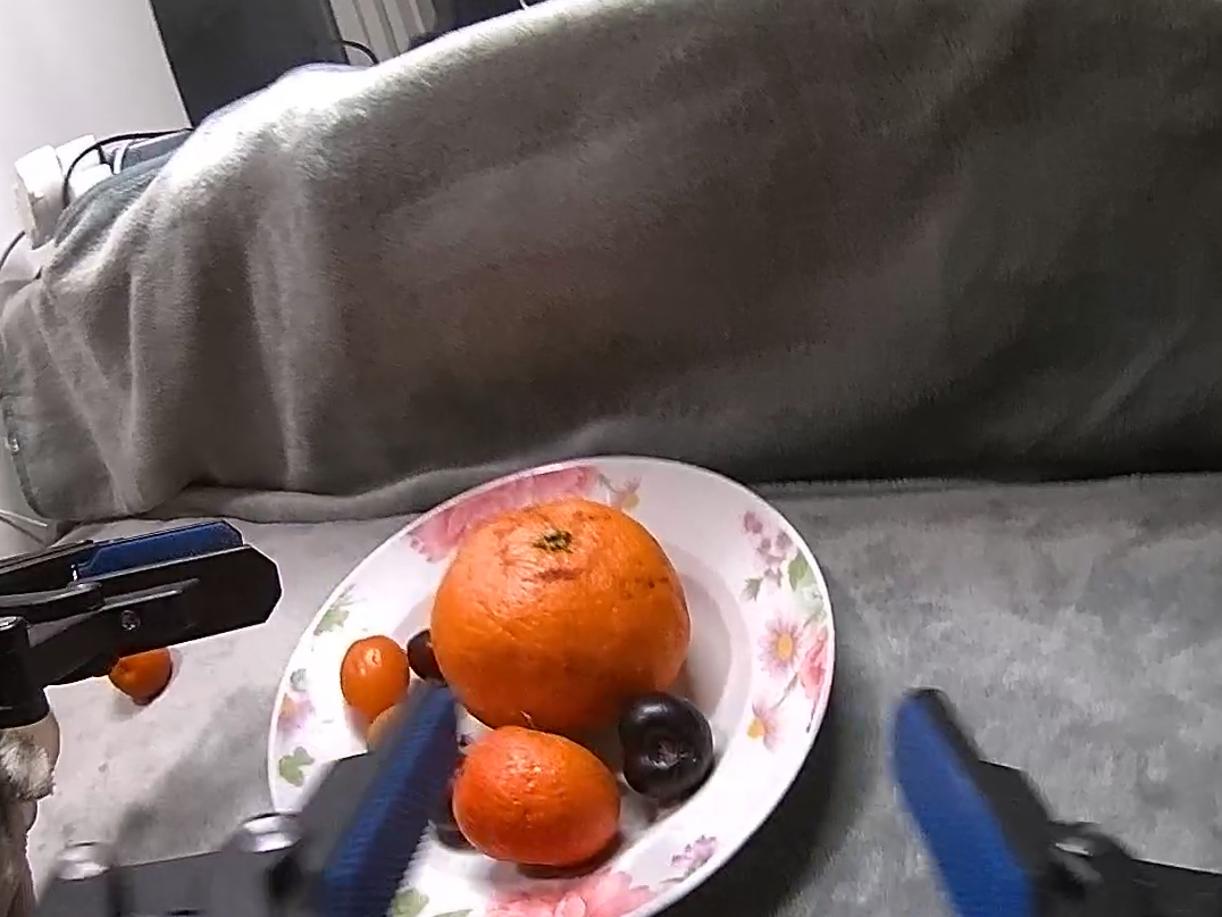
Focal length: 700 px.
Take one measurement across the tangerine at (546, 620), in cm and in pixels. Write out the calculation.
Real size ≈ 7.1 cm
Opposite edges: (431, 642), (684, 595)
Apparent size = sqrt((684 - 431)^2 + (642 - 595)^2) = 257 px
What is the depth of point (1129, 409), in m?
0.211
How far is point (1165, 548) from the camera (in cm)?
19.5
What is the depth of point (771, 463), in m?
0.270
